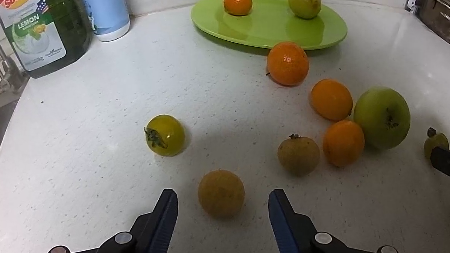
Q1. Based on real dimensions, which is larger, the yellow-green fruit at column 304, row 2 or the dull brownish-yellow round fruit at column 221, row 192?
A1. The yellow-green fruit

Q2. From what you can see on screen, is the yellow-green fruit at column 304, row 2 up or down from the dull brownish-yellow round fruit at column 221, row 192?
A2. Up

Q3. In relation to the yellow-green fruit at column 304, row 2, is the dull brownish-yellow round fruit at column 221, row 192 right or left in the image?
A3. Left

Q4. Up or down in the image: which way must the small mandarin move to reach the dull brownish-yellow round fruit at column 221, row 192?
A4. Down

